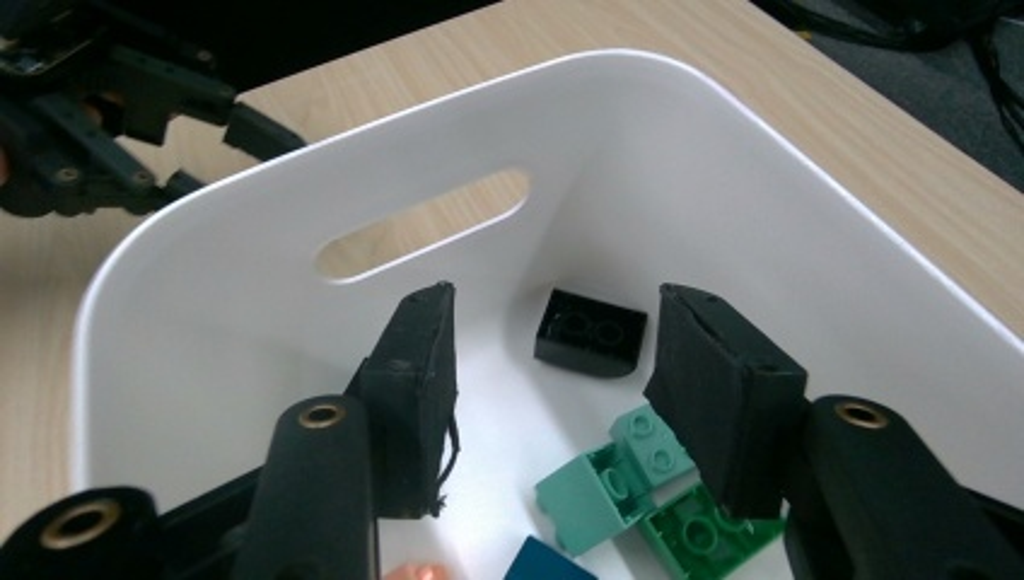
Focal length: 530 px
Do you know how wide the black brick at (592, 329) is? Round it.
Width-wise, the black brick at (592, 329) comes in at 5 cm.
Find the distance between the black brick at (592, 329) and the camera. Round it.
The black brick at (592, 329) sits 25 cm from the camera.
